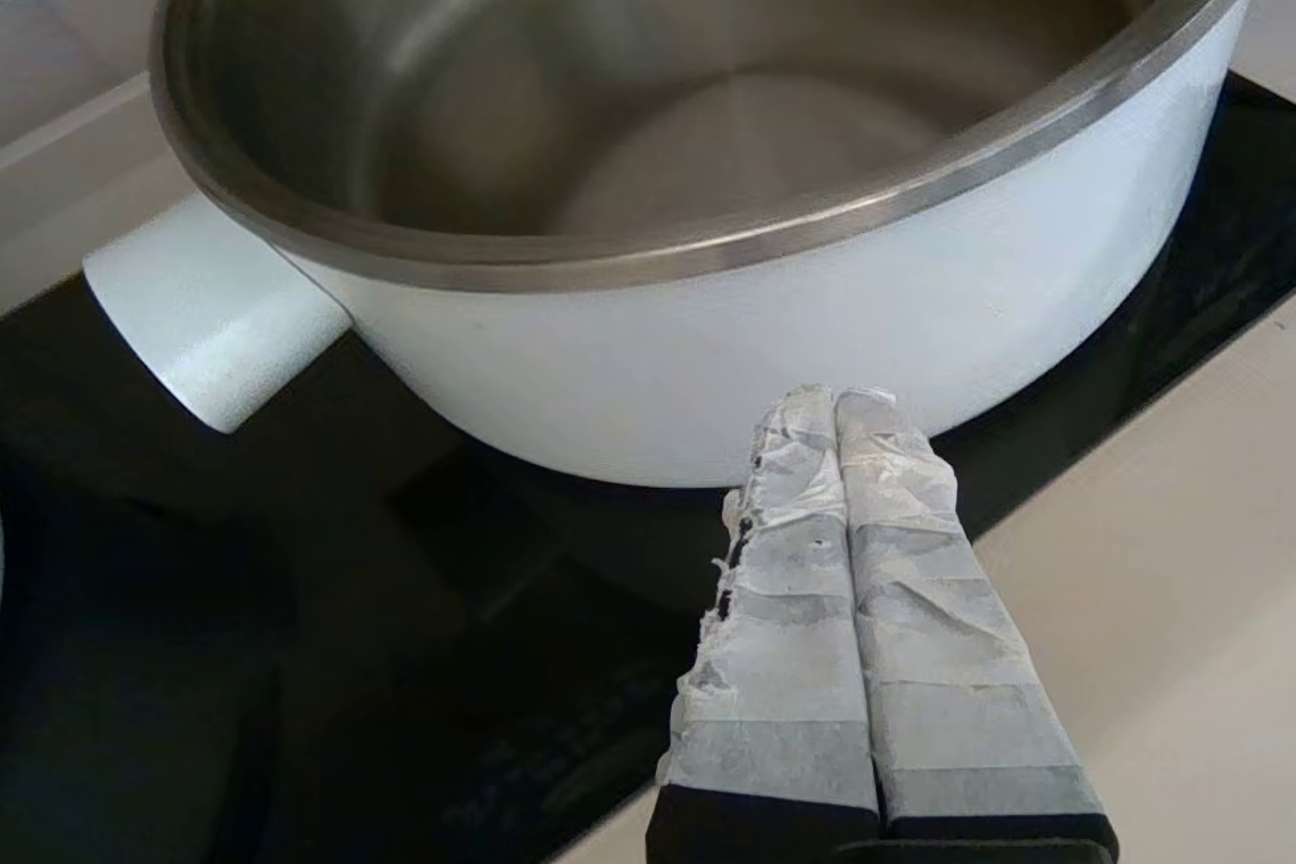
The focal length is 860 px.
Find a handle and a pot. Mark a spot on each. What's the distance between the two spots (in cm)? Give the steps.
Handle: at (227, 320), depth ~ 22.0 cm
Pot: at (651, 200), depth ~ 33.8 cm
Difference in the image plane ~ 11.5 cm
Depth difference = 33.8 - 22.0 = 11.8 cm
Straight-line distance = sqrt(difference in the image plane**2 + depth difference**2) = sqrt(11.5**2 + 11.8**2) = 16.5 cm
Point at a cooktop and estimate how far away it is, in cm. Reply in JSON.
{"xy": [345, 644], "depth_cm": 27.2}
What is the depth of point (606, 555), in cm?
27.0
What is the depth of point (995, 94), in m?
0.326
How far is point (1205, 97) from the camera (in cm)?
21.4
